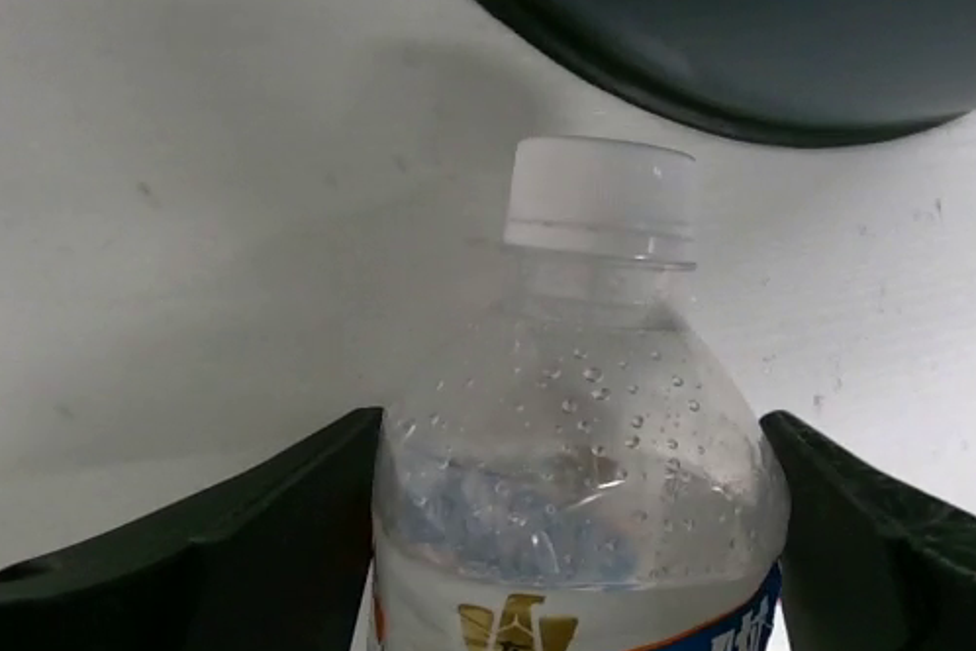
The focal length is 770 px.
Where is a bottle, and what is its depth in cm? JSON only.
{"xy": [583, 508], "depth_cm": 10.1}
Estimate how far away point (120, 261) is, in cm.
13.3
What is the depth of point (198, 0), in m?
0.130
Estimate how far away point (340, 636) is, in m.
0.123
